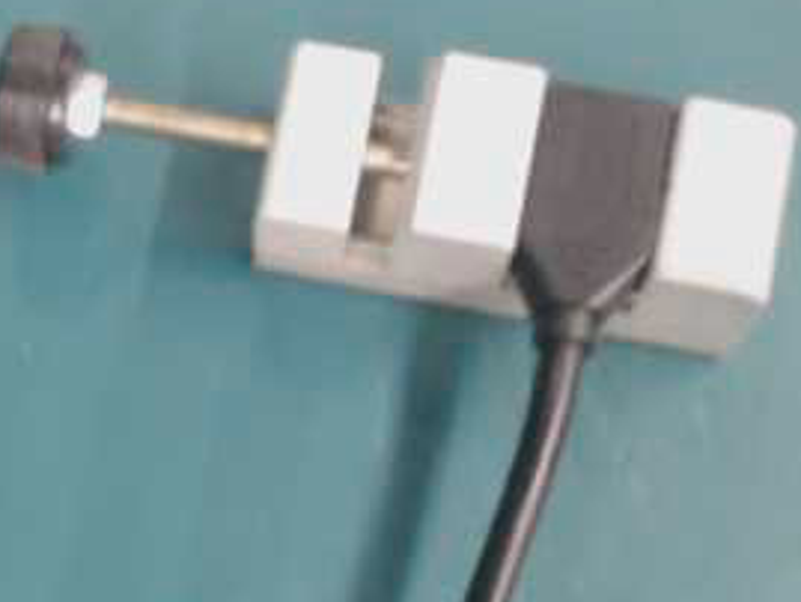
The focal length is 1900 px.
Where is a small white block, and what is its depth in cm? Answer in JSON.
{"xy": [323, 126], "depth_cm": 24.3}
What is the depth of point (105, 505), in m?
0.25
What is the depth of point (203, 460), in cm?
25.3
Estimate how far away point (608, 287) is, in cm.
23.5
